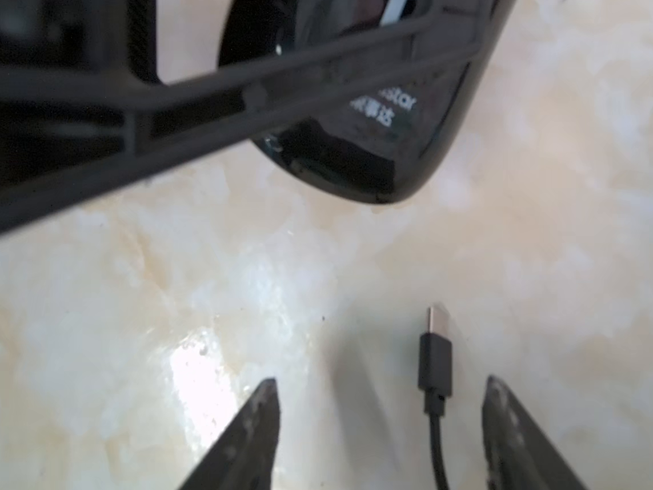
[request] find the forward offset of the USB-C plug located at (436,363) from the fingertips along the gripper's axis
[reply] about 0.7 in
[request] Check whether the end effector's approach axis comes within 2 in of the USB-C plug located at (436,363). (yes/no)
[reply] yes
